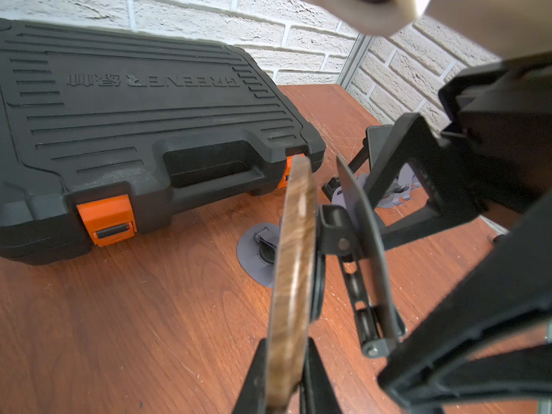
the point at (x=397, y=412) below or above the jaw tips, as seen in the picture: Below
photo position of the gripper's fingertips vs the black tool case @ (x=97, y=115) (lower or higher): Lower
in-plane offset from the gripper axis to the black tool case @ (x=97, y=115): Left by 18.6 cm / up by 6.5 cm
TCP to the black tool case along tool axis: 18.3 cm
